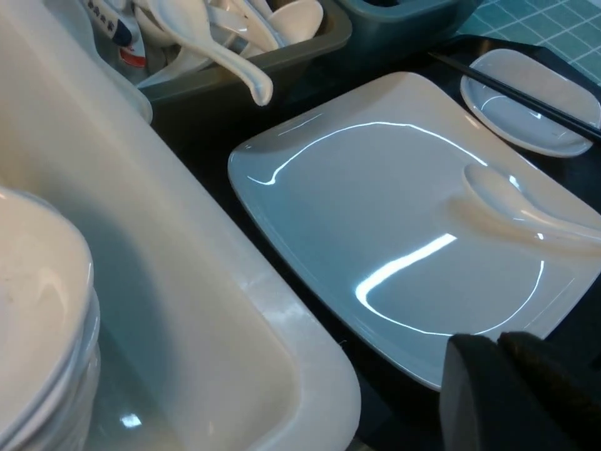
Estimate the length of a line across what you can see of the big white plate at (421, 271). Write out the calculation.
Real size ≈ 24.7 cm
Opposite edges: (285, 123), (550, 331)
Size in the image = √((550 − 285)² + (331 − 123)²) = 337 px
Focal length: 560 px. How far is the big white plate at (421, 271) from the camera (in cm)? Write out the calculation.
Distance = focal length × real size ÷ size in the image = 560 × 24.7 ÷ 337 = 41.0 cm
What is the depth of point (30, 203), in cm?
23.9
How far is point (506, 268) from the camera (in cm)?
42.5
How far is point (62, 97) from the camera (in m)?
0.267
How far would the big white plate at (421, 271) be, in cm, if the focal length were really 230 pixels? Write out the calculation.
Distance = focal length × real size ÷ size in the image = 230 × 24.7 ÷ 337 = 16.9 cm
